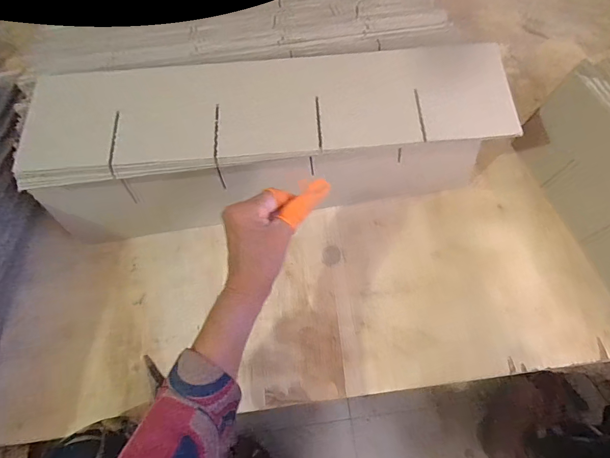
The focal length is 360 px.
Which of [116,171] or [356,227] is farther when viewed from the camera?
[356,227]

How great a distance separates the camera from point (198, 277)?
1.614ft

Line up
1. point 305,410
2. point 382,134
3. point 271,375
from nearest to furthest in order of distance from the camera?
point 382,134 → point 271,375 → point 305,410

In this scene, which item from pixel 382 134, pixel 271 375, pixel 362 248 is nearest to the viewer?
pixel 382 134

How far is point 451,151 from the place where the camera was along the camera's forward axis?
0.499 m

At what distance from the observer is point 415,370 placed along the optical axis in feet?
1.411

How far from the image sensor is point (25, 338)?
50.3cm

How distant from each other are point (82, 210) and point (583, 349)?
641 millimetres

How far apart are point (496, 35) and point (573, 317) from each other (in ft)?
1.607

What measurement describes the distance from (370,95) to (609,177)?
0.302 m

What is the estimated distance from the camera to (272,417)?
2.335 ft

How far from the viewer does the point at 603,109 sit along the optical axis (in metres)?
0.403

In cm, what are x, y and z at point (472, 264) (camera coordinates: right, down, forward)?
(22.5, 4.8, 47.5)

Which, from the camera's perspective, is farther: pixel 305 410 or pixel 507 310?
pixel 305 410

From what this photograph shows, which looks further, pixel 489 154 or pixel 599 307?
pixel 489 154

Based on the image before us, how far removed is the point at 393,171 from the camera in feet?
1.684

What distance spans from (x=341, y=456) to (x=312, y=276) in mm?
430

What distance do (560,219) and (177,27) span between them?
592mm

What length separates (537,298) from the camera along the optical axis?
0.452 m

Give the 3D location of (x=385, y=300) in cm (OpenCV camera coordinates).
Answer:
(10.5, 9.3, 47.0)

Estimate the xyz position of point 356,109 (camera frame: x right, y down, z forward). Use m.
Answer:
(0.060, -0.137, 0.416)

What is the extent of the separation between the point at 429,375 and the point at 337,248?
0.645ft

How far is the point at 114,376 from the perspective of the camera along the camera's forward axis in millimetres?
461
